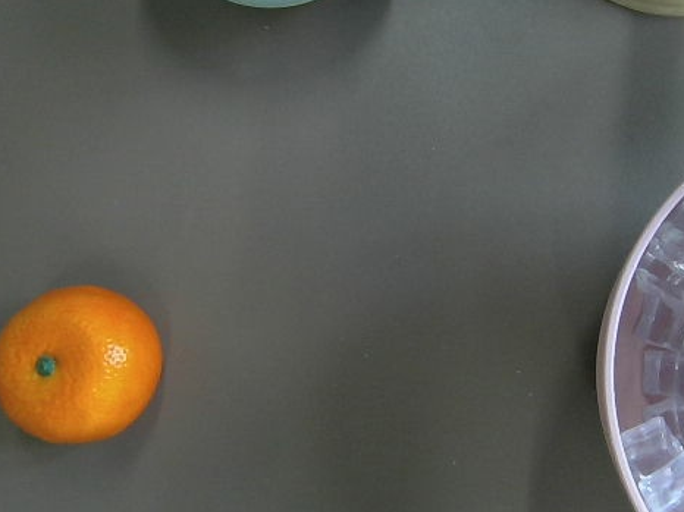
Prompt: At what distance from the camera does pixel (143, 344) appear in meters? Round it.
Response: 0.32

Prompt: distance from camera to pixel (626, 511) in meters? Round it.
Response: 0.32

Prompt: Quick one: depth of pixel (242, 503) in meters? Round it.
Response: 0.33

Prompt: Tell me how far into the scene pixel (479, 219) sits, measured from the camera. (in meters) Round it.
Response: 0.34

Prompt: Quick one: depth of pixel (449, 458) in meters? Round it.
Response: 0.33

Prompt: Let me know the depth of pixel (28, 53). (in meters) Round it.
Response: 0.38

